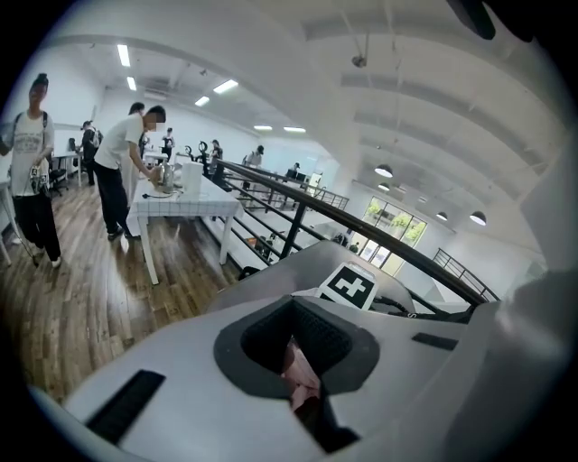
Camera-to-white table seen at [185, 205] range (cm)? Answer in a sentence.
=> The camera is separated from the white table seen at [185, 205] by 79.9 cm.
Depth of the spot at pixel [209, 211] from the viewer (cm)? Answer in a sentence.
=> The distance between the lens and the spot at pixel [209, 211] is 97.2 cm.
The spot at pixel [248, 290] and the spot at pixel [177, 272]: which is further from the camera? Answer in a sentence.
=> Of the spot at pixel [248, 290] and the spot at pixel [177, 272], the more distant from the viewpoint is the spot at pixel [177, 272].
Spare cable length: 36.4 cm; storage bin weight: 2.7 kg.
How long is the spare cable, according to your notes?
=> The spare cable is 36.4 cm long.
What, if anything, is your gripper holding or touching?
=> Possibly a pinkish, cloth-like item
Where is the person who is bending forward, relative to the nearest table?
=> The person bending forward is standing next to the white table, leaning over it.
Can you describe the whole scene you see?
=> It is a bright, white-walled indoor space with a wood-look floor, ceiling lights and a dark railing running through the middle. Several people are standing around, some near tables on the left, and there are windows on the far right side. A grey and black gripper device fills the bottom of the view.
